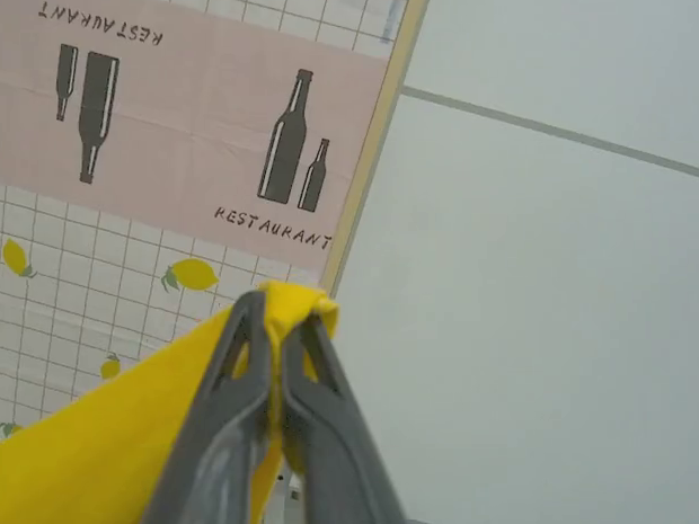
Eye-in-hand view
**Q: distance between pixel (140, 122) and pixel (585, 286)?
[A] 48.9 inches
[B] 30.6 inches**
[B] 30.6 inches

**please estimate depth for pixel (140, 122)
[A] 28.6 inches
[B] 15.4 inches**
[A] 28.6 inches

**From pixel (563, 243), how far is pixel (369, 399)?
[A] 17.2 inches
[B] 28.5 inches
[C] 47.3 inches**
[A] 17.2 inches

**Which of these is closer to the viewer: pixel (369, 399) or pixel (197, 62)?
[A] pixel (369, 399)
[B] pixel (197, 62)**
[B] pixel (197, 62)

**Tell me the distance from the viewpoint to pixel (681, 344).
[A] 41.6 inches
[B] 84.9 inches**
[A] 41.6 inches

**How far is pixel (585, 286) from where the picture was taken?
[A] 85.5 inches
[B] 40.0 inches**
[B] 40.0 inches

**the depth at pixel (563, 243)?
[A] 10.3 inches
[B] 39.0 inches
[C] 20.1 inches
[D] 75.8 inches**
[B] 39.0 inches

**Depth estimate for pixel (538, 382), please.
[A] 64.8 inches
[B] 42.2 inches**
[B] 42.2 inches

